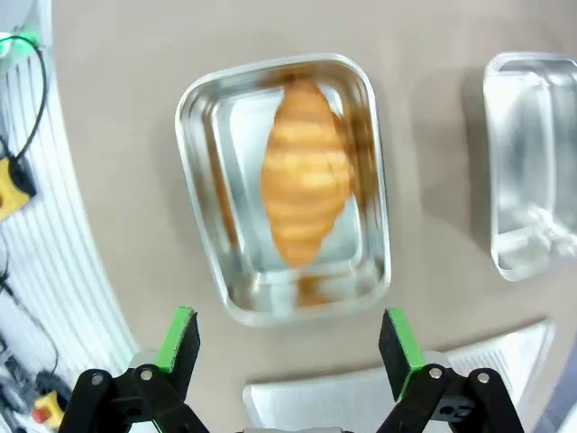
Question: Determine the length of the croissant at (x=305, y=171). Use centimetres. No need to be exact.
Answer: around 14 cm

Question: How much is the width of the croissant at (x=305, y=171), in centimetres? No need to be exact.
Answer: around 6 cm

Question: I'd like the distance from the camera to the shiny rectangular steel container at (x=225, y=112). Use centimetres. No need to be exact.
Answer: around 24 cm

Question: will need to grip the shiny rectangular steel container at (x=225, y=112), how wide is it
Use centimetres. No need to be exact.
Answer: around 13 cm

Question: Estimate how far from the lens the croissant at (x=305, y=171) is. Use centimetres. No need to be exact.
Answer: around 22 cm

